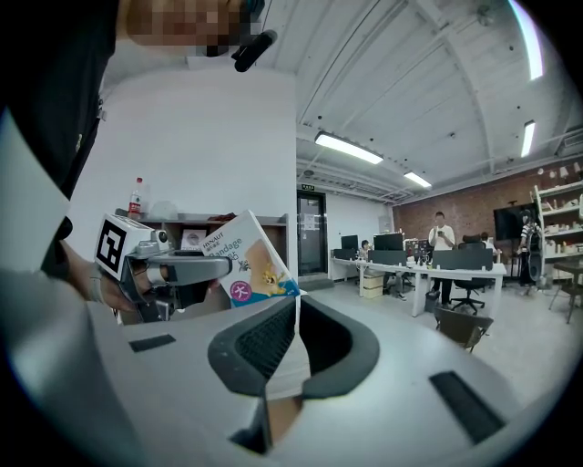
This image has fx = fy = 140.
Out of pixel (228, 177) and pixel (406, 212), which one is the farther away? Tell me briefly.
Pixel (406, 212), I'd say.
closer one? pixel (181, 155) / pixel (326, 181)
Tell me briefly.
That would be pixel (181, 155).
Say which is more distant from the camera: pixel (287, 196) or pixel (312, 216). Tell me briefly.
Pixel (312, 216), I'd say.
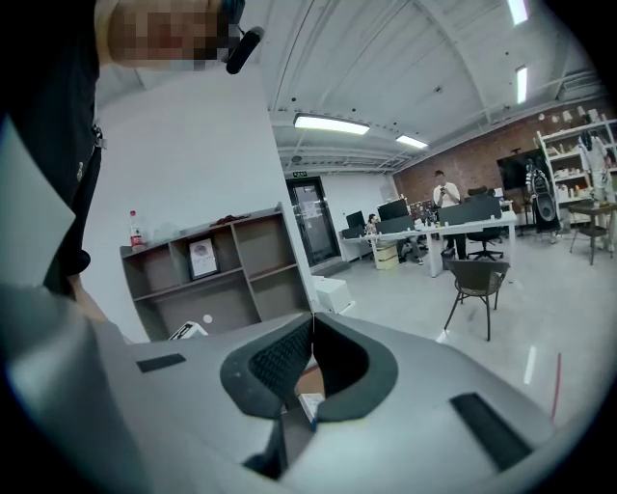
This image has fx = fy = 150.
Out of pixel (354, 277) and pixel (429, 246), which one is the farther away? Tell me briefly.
Pixel (354, 277), I'd say.
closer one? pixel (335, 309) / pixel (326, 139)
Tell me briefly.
That would be pixel (335, 309).
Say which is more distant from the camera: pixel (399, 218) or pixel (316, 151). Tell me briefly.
Pixel (316, 151), I'd say.
